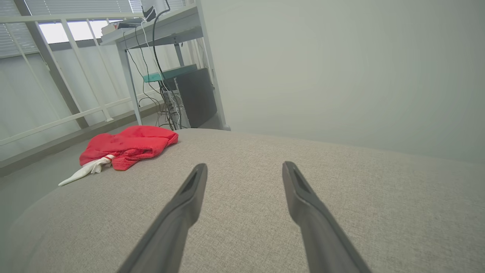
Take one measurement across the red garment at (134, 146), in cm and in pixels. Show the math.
True size ≈ 26.0 cm
Endpoints: (79, 160), (177, 136)
Size in pixels = √((177 - 79)² + (160 - 136)²) = 101 px
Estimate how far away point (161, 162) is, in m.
0.403
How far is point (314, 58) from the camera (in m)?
0.578
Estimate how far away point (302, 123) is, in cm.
70.6
